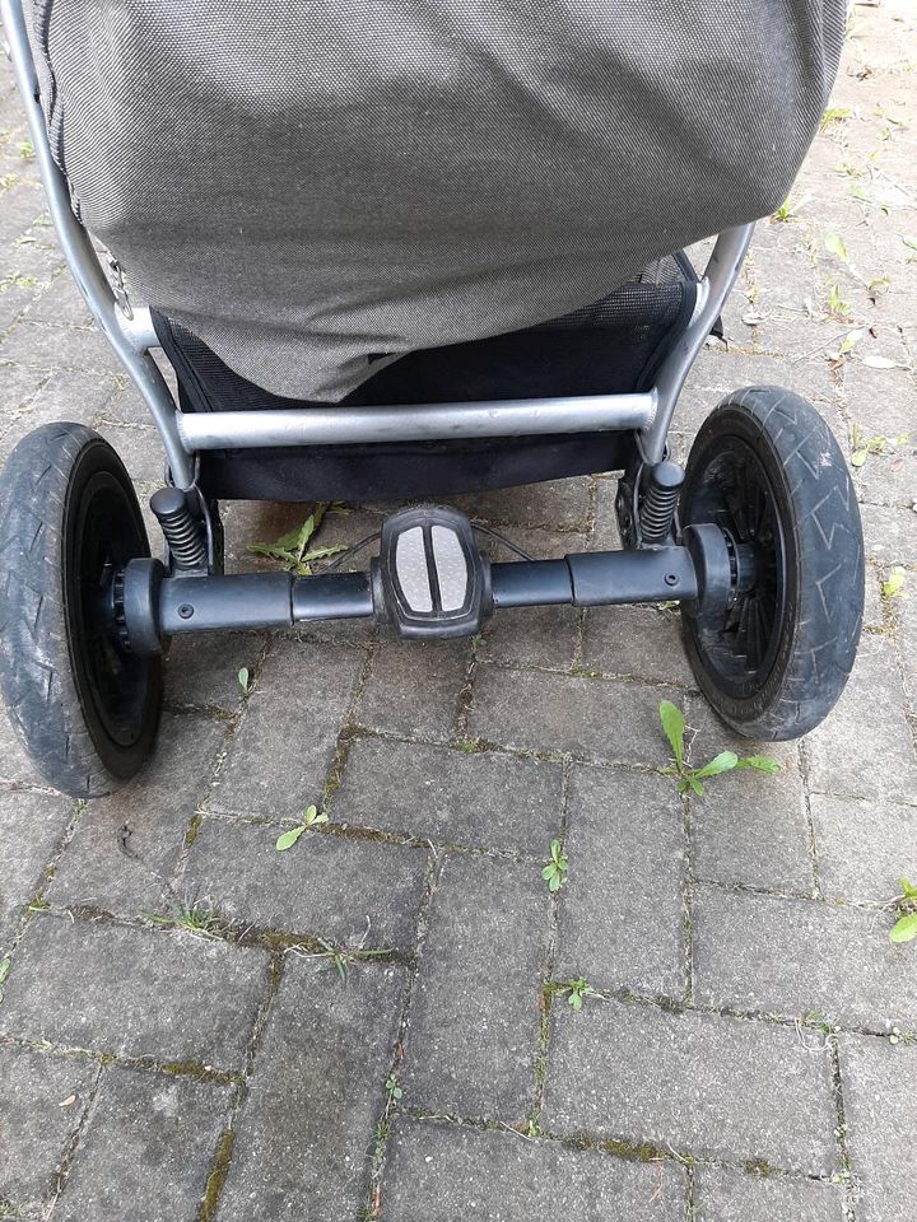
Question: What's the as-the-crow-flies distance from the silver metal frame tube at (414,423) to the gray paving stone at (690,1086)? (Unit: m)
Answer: 0.509 meters

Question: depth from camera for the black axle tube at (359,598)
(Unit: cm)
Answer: 99.9 centimeters

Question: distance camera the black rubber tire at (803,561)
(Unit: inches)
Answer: 37.2 inches

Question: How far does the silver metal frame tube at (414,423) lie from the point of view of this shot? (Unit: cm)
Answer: 93.1 centimeters

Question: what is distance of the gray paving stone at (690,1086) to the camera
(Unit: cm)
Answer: 90.9 centimeters

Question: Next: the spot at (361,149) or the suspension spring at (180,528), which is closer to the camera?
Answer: the spot at (361,149)

